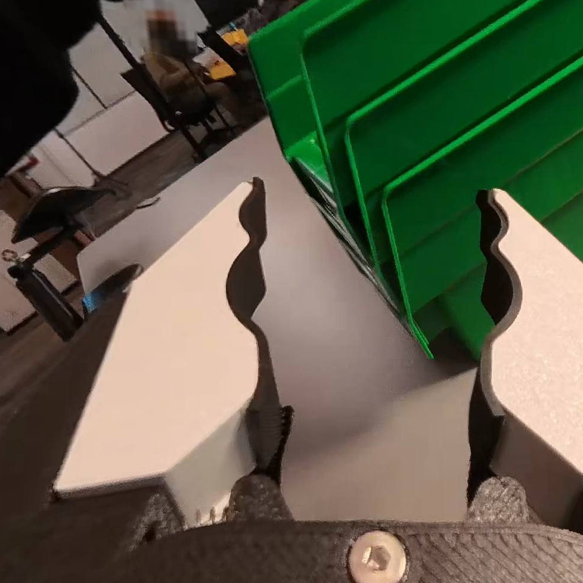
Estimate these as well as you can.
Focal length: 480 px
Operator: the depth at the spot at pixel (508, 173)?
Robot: About 15.4cm
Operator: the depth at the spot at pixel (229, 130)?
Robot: About 468.6cm
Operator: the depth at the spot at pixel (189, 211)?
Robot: About 63.3cm
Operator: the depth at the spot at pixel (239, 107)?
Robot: About 433.3cm
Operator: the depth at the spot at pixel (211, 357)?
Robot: About 8.3cm
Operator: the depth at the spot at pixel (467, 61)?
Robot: About 13.1cm
